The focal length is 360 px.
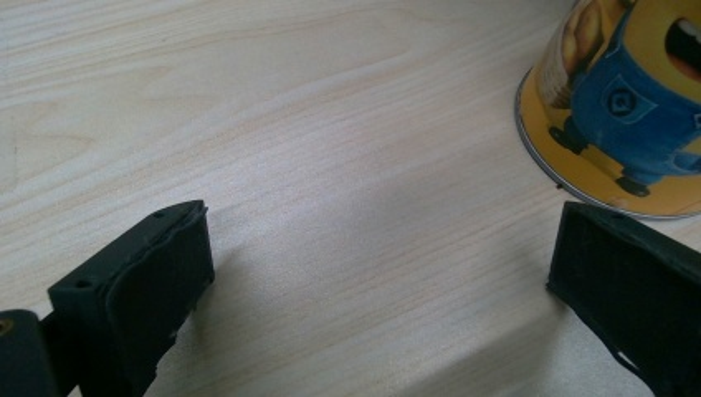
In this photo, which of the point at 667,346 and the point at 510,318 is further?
the point at 510,318

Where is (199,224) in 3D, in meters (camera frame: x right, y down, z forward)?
(-0.033, 0.006, 0.079)

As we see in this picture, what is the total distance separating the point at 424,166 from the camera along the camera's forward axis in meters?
0.112

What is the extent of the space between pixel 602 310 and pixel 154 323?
0.087 meters

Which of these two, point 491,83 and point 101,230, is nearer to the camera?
point 101,230

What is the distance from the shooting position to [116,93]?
0.411 feet

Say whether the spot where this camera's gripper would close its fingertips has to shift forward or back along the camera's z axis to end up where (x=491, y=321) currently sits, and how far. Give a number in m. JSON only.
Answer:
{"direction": "back", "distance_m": 0.021}

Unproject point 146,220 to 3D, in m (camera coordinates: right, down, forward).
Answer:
(-0.042, 0.005, 0.074)

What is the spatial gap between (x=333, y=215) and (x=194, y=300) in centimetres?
4.3

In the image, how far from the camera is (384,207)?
4.18 inches

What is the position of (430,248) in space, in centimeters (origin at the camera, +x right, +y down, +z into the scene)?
(2.2, 1.4, 10.1)

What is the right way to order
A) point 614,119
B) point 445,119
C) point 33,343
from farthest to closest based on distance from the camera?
1. point 445,119
2. point 614,119
3. point 33,343

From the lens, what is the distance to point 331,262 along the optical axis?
0.099 meters

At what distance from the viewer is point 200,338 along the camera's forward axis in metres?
0.090

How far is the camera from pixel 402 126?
119mm

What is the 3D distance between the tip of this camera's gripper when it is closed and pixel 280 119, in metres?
0.048

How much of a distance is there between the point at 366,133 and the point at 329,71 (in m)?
0.030

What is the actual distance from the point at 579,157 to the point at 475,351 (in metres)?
0.060

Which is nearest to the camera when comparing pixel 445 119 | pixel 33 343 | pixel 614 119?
pixel 33 343

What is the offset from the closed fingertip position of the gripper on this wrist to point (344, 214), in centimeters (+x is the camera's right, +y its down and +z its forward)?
(-1.1, -0.3, -0.8)

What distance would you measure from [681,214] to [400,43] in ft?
0.341

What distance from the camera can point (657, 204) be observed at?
0.096 metres

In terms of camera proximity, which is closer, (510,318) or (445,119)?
(510,318)

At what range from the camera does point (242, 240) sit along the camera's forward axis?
101mm

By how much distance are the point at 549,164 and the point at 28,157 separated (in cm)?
16.2

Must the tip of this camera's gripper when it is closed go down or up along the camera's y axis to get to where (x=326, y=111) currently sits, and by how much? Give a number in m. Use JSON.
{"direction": "up", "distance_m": 0.037}

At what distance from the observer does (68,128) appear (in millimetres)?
118
